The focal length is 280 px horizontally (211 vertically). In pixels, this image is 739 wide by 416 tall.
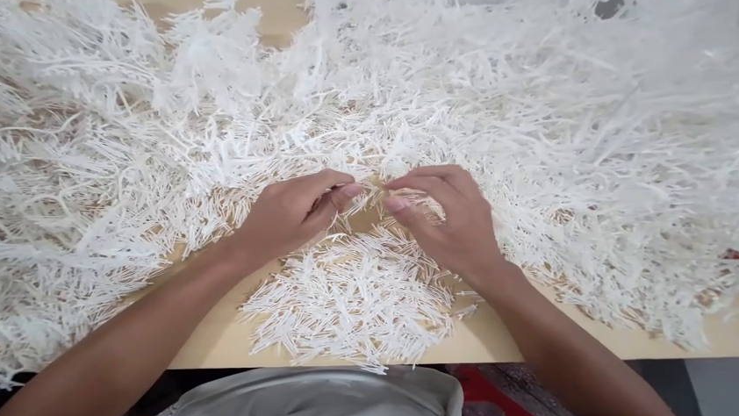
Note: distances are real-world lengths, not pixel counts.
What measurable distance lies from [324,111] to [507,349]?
390 mm

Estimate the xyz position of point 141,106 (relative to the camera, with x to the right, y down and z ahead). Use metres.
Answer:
(-0.225, -0.134, 0.248)

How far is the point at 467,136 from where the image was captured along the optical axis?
0.341m

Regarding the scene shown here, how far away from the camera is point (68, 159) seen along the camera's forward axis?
0.213 metres

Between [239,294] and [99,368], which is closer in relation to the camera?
[99,368]

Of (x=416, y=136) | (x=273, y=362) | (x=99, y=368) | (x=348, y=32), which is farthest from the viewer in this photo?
(x=348, y=32)

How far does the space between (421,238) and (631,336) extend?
1.061 ft

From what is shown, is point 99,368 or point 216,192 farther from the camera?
point 216,192

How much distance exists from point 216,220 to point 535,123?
0.349 meters

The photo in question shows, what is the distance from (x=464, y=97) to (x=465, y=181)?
169mm

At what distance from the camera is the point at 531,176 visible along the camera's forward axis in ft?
1.167

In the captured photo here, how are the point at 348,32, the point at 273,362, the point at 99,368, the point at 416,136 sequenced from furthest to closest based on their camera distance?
1. the point at 348,32
2. the point at 416,136
3. the point at 273,362
4. the point at 99,368

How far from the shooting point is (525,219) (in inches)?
13.99

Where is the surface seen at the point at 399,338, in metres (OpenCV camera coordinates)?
(0.028, 0.168, 0.270)

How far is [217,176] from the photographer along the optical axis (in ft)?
0.772

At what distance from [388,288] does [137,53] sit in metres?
0.375

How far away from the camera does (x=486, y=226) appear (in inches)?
9.48

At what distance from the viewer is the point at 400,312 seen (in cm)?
28.0

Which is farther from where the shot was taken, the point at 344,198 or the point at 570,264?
the point at 570,264

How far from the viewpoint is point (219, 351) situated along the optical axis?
0.229m

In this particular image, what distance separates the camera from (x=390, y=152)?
0.925 ft

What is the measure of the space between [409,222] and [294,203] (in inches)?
3.73

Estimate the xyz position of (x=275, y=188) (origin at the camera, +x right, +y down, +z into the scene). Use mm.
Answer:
(-75, -21, 212)
